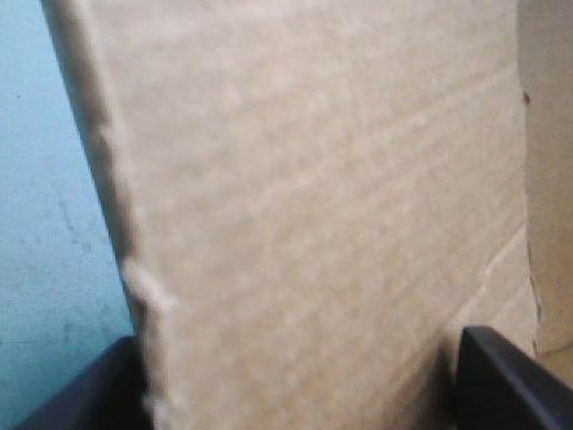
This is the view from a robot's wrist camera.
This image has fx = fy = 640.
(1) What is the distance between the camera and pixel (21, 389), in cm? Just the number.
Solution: 32.1
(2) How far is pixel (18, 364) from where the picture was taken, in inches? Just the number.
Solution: 12.8
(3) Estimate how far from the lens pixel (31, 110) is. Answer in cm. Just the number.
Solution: 38.7
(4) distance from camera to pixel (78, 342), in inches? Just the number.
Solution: 13.4
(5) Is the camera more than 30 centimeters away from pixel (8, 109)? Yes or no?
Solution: yes
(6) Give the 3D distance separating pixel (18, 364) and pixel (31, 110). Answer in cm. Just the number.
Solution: 15.1
